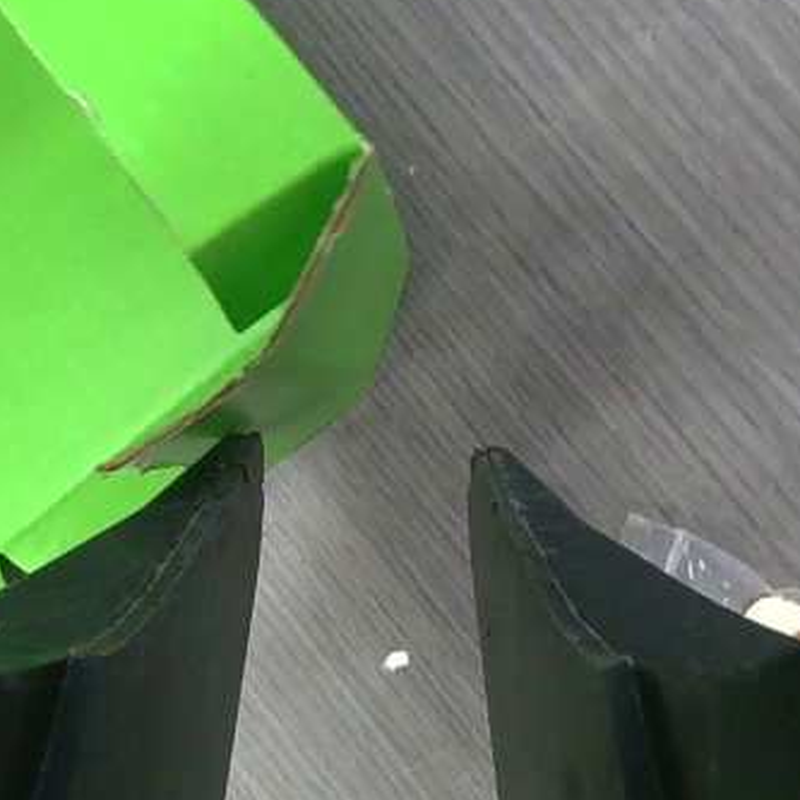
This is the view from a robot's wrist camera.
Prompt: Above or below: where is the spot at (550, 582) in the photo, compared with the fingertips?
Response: below

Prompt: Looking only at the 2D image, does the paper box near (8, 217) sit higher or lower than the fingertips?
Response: higher

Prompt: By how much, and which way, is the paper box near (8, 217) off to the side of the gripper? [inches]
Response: 2.9 in to the left

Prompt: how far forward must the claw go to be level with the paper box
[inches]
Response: ~2.4 in

